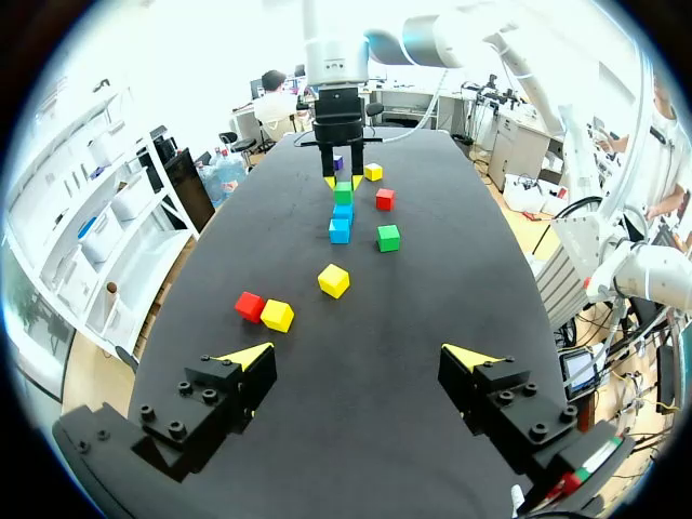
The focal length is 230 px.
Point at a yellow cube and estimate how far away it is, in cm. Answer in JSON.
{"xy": [335, 281], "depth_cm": 30.4}
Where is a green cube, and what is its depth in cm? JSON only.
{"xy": [387, 233], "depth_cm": 35.9}
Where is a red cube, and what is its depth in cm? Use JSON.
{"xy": [249, 305], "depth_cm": 28.3}
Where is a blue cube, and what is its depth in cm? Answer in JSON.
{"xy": [340, 229], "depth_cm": 37.0}
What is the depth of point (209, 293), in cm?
32.9
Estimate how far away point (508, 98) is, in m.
1.385
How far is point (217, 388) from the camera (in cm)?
6.1
